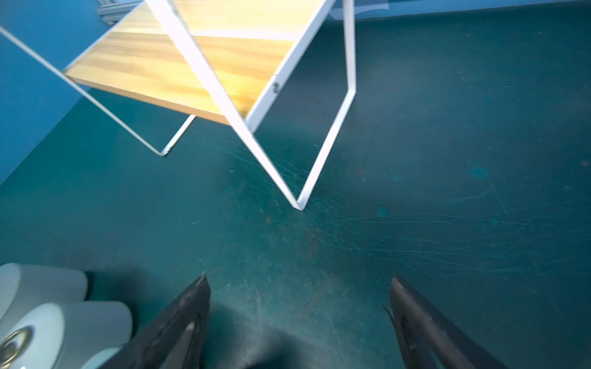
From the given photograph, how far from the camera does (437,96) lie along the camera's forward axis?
300mm

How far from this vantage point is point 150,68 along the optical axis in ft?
0.667

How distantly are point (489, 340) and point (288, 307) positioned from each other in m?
0.181

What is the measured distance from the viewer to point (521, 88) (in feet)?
0.899

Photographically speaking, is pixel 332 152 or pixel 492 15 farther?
pixel 492 15

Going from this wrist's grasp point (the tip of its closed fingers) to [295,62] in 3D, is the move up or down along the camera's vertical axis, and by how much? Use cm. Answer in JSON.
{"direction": "up", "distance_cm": 13.6}

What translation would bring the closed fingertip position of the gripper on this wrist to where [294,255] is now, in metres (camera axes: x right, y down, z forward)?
(0.000, 0.037, 0.153)

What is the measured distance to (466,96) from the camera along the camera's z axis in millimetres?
288

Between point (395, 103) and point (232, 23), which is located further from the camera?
point (395, 103)

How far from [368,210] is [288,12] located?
210mm

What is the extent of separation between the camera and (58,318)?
0.193 metres

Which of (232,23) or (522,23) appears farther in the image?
(522,23)

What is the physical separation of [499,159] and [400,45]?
0.242m

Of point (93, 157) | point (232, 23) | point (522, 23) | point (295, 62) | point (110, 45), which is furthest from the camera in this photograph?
point (93, 157)

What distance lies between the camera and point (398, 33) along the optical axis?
15.15 inches

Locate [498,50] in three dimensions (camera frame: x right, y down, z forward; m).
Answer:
(0.308, -0.177, 0.311)

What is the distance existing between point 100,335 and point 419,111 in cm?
45.4

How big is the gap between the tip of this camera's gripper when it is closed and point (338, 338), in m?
0.151

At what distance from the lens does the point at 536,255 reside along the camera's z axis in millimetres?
196

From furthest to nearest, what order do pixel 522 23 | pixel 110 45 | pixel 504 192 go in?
1. pixel 522 23
2. pixel 110 45
3. pixel 504 192

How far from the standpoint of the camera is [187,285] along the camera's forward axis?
0.861 ft

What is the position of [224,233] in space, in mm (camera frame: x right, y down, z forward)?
(-96, 72, 284)

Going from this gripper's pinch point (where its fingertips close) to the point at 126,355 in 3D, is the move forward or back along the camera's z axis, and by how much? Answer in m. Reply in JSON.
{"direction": "back", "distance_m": 0.034}

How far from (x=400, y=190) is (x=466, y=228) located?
2.82 inches

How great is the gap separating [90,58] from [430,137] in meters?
0.439

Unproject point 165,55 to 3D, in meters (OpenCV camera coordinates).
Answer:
(-0.130, -0.115, 0.209)

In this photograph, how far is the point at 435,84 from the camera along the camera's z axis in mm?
310
